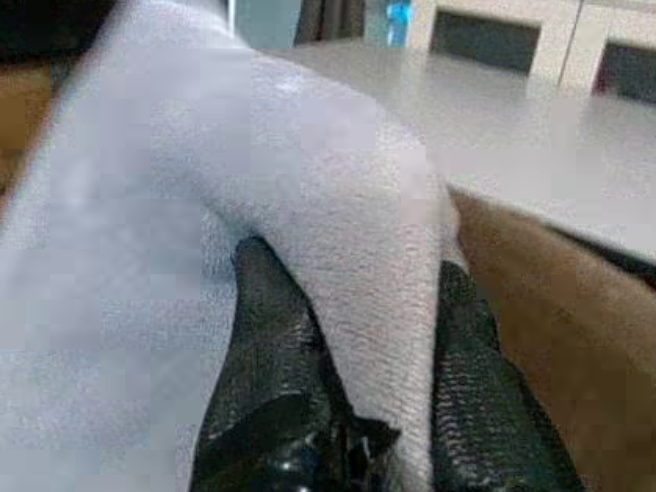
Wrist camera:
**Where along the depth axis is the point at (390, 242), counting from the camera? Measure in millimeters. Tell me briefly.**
Around 69 millimeters.

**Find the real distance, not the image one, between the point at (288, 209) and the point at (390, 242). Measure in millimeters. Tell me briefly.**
roughly 15 millimeters

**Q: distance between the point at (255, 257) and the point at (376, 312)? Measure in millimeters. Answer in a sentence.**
The distance is about 19 millimeters.

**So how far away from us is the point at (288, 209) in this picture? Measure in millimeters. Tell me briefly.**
Roughly 78 millimeters from the viewpoint.

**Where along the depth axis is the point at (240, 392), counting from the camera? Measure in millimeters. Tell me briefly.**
61 millimeters or so.

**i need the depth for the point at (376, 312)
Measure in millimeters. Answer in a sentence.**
I'd say 66 millimeters.

